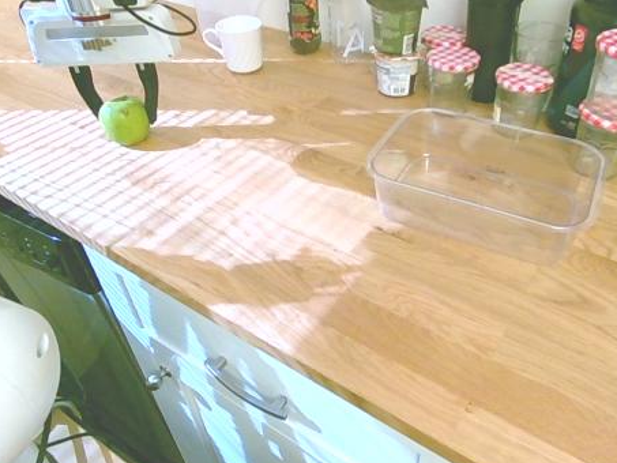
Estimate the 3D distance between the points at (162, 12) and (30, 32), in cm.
18.2
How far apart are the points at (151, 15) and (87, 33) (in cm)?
10.1
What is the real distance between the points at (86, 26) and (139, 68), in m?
0.083
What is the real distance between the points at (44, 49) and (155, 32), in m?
0.164
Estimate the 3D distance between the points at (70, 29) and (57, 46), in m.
0.033
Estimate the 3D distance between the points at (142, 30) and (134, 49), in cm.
3.0
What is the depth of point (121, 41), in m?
0.735
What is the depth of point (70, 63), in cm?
75.3
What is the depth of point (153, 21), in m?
0.714
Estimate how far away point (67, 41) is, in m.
0.736
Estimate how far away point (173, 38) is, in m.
0.750
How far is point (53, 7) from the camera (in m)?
0.725
